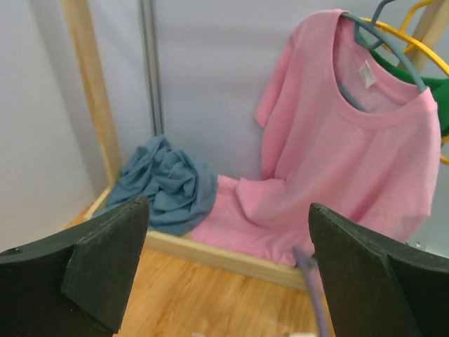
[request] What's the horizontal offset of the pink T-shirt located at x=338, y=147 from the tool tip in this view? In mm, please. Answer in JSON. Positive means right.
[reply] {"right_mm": 165}
